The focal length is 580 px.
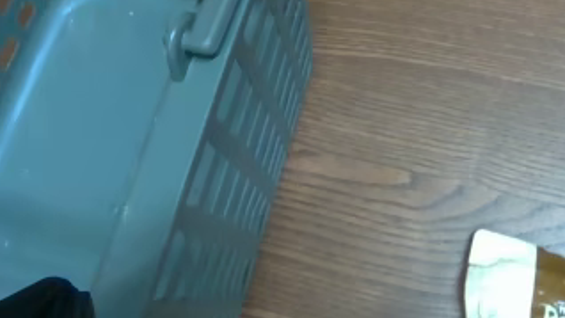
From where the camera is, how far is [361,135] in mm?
443

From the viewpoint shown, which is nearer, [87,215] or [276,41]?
[276,41]

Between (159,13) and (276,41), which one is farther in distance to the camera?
(159,13)

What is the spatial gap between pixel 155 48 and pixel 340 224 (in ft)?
0.678

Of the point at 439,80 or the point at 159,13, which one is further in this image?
the point at 159,13

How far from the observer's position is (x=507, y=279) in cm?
37.5

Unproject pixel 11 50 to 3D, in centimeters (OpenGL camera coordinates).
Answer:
(-20.8, 8.5, -47.0)

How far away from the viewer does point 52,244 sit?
1.482ft

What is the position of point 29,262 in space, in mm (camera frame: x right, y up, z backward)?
(-180, -73, -450)

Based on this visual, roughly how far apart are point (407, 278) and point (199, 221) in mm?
216

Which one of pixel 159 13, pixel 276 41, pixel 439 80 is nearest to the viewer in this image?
pixel 276 41

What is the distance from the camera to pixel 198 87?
0.566 feet

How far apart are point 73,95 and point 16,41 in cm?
5.9

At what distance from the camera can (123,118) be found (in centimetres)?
46.9

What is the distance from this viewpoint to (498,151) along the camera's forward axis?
0.418m

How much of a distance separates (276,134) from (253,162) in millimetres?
49

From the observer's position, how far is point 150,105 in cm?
46.9

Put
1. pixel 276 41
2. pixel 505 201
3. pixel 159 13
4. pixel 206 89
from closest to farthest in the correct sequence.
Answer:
pixel 206 89, pixel 276 41, pixel 505 201, pixel 159 13

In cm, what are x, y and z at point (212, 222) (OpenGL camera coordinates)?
(-3.0, -2.8, -26.5)

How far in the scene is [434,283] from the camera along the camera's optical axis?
40.7cm

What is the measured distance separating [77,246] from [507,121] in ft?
1.090

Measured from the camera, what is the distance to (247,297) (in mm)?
432

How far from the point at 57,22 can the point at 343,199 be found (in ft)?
0.918
